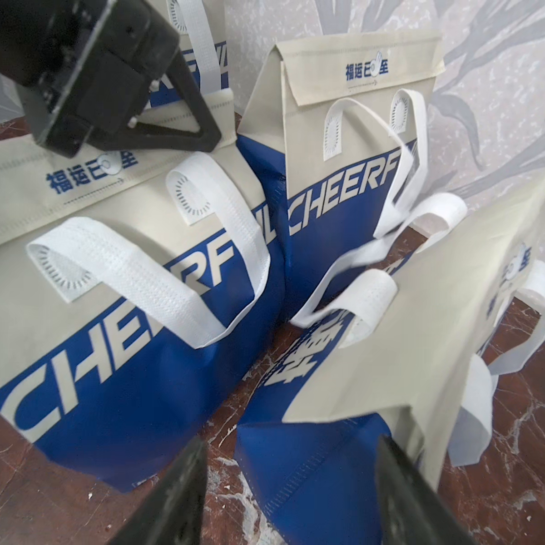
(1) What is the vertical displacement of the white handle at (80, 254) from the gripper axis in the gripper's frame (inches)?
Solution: up: 1.2
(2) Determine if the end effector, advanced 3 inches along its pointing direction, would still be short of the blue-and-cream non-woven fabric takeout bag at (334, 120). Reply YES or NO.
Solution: YES
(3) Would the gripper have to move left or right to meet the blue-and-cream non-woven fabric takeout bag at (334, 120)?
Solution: right
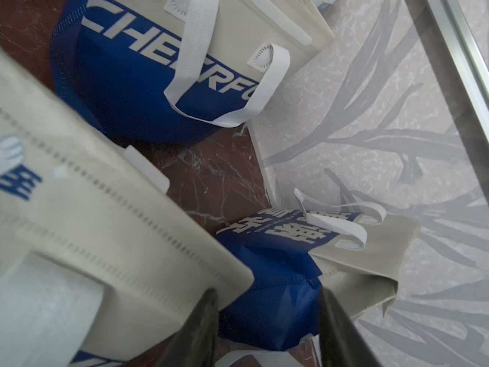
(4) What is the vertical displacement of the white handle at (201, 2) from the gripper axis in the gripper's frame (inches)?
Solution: up: 4.0
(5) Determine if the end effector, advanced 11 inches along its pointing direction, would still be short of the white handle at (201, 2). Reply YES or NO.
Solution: NO
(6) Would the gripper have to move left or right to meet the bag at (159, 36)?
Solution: left
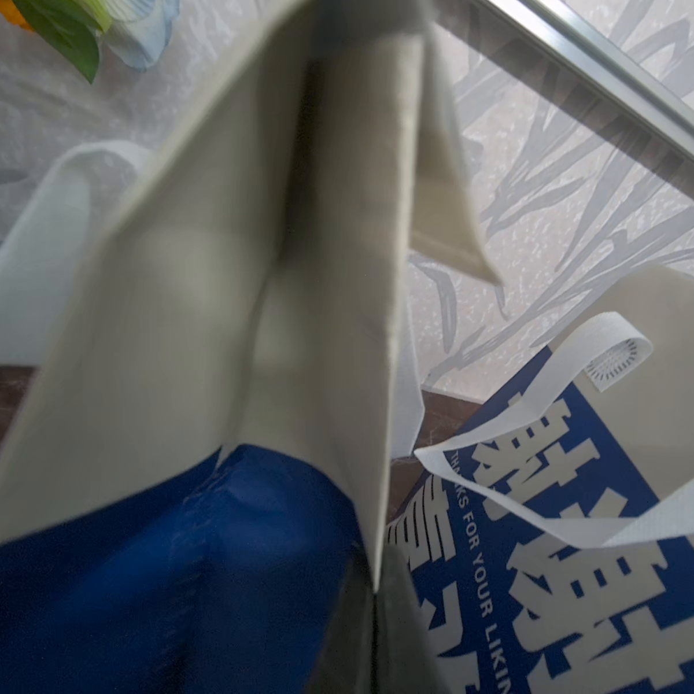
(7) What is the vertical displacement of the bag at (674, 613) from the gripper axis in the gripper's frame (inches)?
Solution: down: 1.8
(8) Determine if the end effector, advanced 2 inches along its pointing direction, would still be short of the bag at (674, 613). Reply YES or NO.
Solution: NO
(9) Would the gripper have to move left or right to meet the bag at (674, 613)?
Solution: right
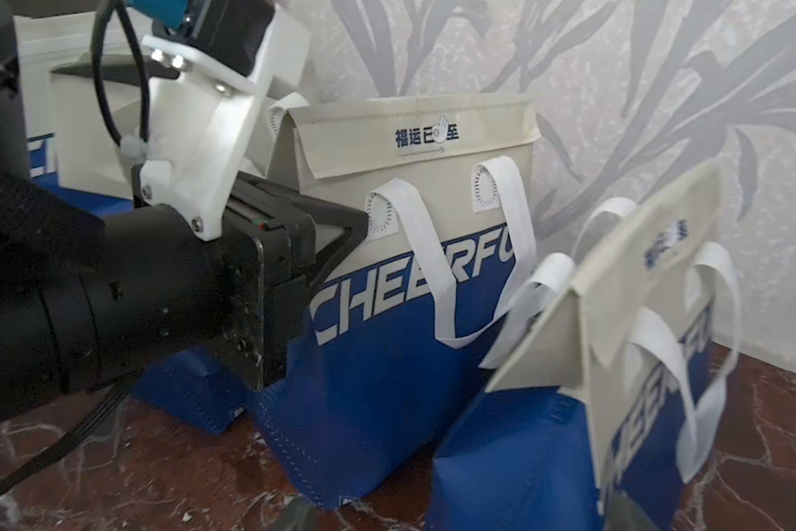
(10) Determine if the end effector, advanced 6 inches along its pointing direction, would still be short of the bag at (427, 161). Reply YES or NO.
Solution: YES
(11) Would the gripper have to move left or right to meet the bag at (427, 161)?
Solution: left
